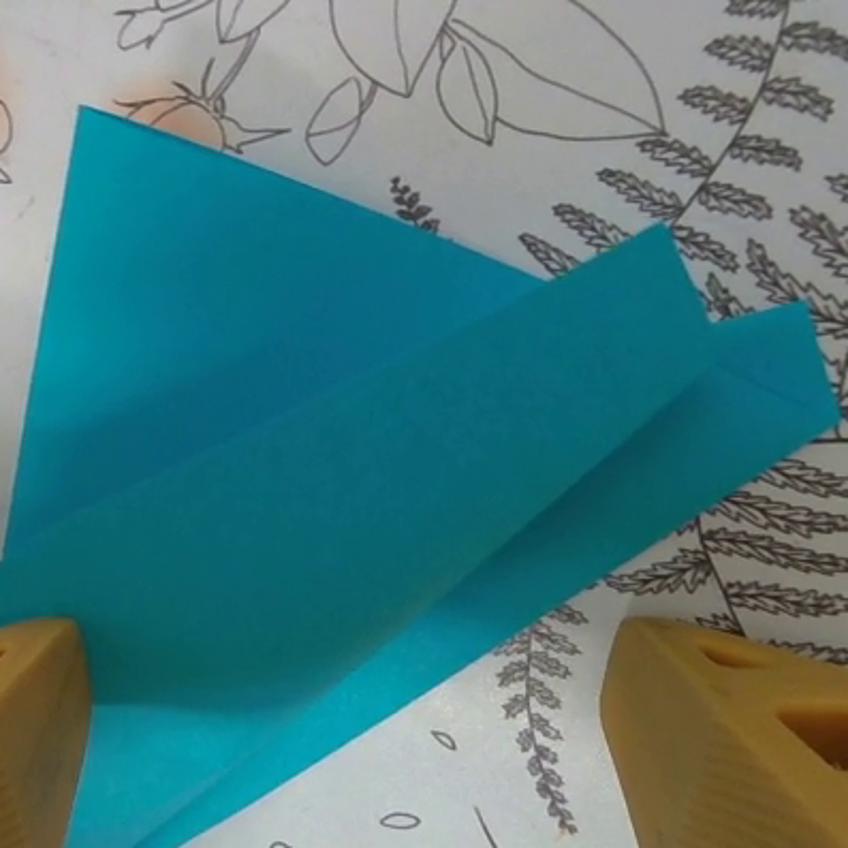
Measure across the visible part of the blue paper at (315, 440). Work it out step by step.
True size ~ 8.2 cm
Opposite edges: (102, 116), (462, 664)
Apparent size = sqrt((462 - 102)**2 + (664 - 116)**2) = 656 px
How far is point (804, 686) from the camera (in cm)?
7.3
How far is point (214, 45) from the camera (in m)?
0.103
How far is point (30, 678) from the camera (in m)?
0.078
